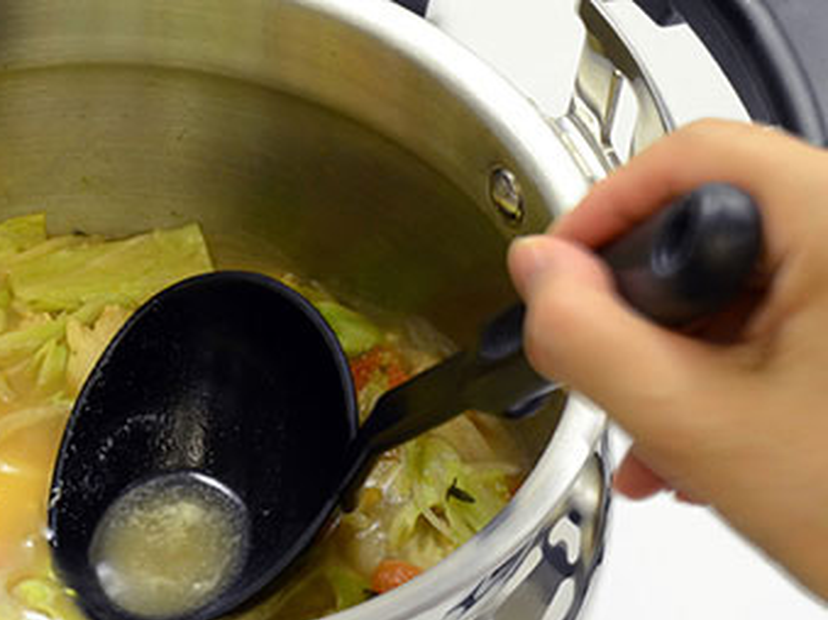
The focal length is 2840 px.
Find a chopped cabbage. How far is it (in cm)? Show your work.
Location: (106, 269)
Edge pixels: (10, 284), (206, 252)
Apparent size = sqrt((206 - 10)^2 + (284 - 252)^2) = 199 px
Actual size: about 5.4 cm
Depth = focal length * actual size / apparent size = 2840 * 5.4 / 199 = 77.1 cm
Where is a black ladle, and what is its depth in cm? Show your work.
Location: (299, 408)
Edge pixels: (50, 511), (758, 228)
Apparent size = sqrt((758 - 50)^2 + (511 - 228)^2) = 762 px
Actual size: about 19.2 cm
Depth = focal length * actual size / apparent size = 2840 * 19.2 / 762 = 71.6 cm
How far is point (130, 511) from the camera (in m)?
0.72
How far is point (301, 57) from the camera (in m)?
0.69
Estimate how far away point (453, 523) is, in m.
0.70
